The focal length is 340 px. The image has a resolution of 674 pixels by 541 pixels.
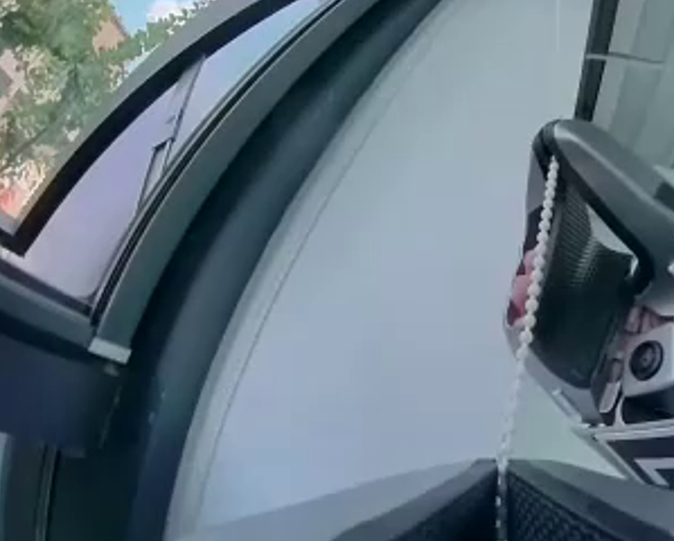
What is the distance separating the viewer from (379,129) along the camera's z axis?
330 mm

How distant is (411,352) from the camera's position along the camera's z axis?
0.213 metres

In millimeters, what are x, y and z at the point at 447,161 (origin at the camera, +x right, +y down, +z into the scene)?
(87, -95, 274)

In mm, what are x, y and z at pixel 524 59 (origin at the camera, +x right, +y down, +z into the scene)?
(183, -242, 306)

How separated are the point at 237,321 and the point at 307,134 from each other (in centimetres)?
17.5

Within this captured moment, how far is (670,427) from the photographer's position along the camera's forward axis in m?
0.073

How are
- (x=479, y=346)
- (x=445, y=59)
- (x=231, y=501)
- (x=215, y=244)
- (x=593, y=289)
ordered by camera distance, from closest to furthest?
(x=593, y=289) → (x=479, y=346) → (x=231, y=501) → (x=215, y=244) → (x=445, y=59)

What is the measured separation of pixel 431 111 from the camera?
12.37 inches

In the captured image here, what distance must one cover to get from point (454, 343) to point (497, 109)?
0.229m

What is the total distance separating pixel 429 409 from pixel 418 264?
0.331ft

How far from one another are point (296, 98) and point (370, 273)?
0.198 m

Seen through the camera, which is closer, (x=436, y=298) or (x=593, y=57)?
(x=436, y=298)

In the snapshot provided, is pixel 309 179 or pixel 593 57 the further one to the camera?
pixel 593 57

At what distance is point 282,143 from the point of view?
31.7 cm

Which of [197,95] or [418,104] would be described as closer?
[418,104]

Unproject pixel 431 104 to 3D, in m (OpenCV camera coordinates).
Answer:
(0.083, -0.168, 0.320)

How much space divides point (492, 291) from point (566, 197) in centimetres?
8.4

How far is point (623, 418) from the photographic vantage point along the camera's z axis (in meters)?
0.096

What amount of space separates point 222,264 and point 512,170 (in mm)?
242

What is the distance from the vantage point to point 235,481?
23.3cm

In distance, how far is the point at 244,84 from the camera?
1.015 feet

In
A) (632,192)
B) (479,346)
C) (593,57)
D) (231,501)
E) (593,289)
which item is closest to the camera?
(632,192)

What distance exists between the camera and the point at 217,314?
0.286 metres
